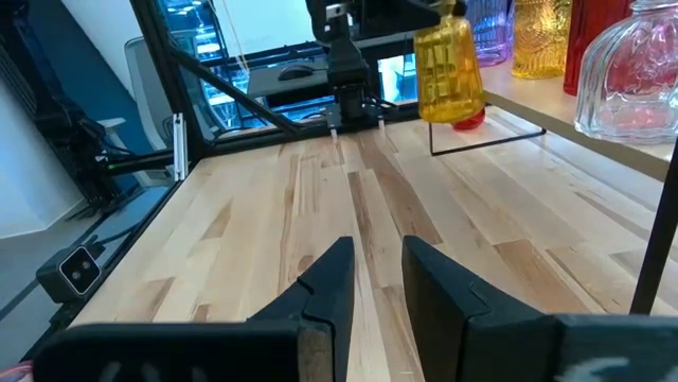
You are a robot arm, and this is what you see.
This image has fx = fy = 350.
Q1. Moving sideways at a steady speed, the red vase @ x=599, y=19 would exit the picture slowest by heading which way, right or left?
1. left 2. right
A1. 1.

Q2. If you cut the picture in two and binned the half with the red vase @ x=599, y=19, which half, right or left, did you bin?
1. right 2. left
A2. 1.

